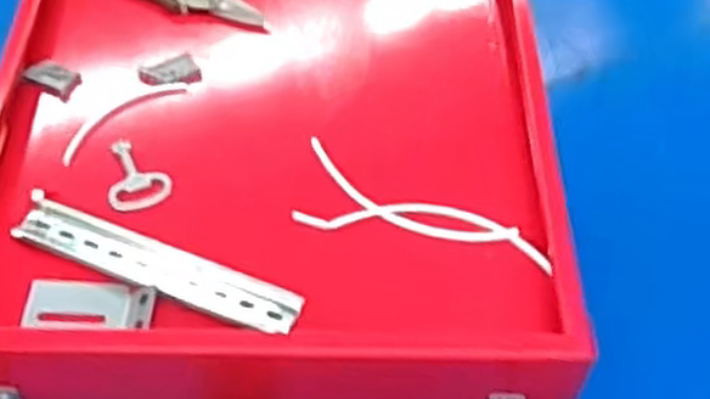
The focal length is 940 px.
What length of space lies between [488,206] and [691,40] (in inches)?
65.16

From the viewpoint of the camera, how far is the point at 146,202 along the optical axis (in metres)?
0.68

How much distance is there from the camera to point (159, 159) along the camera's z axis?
697 millimetres

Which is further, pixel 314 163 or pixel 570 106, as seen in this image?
pixel 570 106

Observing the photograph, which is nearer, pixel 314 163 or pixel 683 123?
pixel 314 163

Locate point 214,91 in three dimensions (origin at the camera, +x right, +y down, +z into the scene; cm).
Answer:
(-11.1, -8.5, 74.2)

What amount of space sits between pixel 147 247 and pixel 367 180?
0.538ft

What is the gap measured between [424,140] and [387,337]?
17.0cm

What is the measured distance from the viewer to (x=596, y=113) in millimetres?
2078

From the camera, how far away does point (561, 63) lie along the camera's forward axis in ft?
6.93

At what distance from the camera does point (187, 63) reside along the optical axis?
0.76 metres

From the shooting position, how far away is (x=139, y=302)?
24.01 inches

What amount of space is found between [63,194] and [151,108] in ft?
0.33

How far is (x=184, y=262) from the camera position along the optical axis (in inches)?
25.37

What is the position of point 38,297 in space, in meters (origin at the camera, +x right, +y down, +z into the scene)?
(-0.209, 0.065, 0.622)

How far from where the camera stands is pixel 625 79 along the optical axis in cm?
211.0

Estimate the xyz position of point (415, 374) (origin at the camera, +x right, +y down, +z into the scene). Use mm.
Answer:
(73, 212, 1153)

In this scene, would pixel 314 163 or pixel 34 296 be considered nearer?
pixel 34 296

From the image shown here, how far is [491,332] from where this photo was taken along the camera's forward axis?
0.61 metres

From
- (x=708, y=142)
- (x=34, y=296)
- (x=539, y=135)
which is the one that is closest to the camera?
(x=34, y=296)

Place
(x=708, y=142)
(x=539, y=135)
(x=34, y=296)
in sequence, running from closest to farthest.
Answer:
(x=34, y=296) < (x=539, y=135) < (x=708, y=142)

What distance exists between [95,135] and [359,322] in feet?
0.83

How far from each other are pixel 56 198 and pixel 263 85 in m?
0.18
